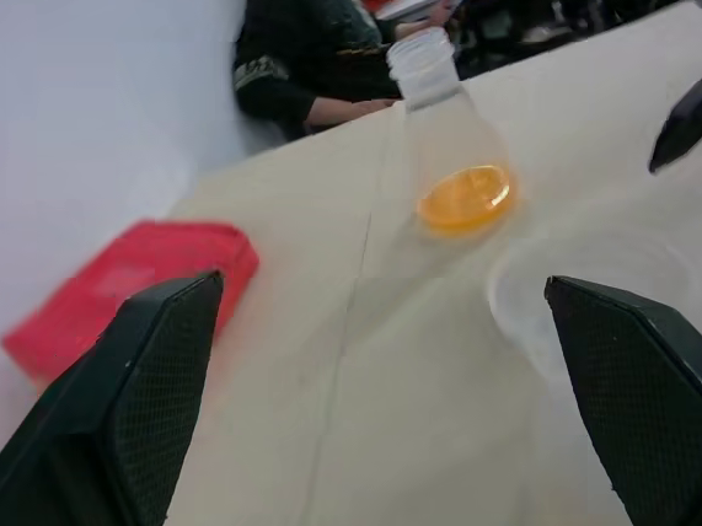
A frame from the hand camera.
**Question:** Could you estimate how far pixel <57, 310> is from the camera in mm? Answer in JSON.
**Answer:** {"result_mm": 481}

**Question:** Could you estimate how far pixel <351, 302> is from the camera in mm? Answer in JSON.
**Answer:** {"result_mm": 436}

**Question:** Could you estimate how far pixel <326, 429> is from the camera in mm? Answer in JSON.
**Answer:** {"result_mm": 337}

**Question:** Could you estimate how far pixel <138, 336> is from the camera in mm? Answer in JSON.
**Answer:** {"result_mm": 68}

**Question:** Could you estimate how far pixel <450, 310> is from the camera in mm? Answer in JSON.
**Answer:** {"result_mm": 378}

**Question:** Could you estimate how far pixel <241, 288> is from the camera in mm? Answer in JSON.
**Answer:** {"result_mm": 519}

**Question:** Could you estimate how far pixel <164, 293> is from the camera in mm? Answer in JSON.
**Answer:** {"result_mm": 80}

